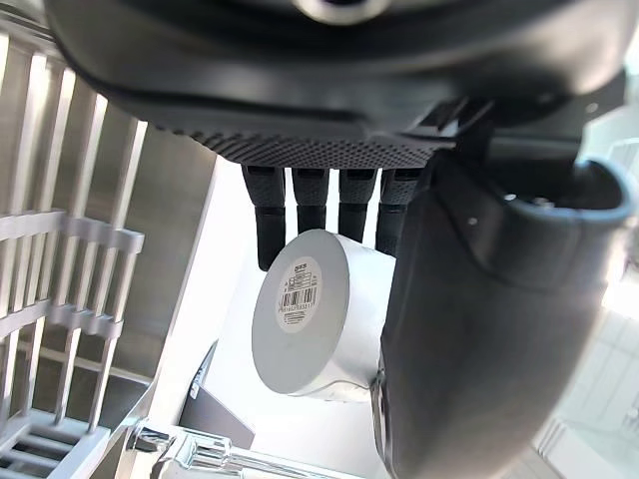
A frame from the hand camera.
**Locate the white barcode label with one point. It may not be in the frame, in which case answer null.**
(301,284)

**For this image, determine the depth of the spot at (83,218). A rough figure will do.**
About 26 cm from the camera.

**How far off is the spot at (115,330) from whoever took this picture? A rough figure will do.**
About 28 cm.

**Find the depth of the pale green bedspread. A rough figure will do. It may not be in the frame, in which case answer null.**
null

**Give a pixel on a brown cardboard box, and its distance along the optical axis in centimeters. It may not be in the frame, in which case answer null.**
null

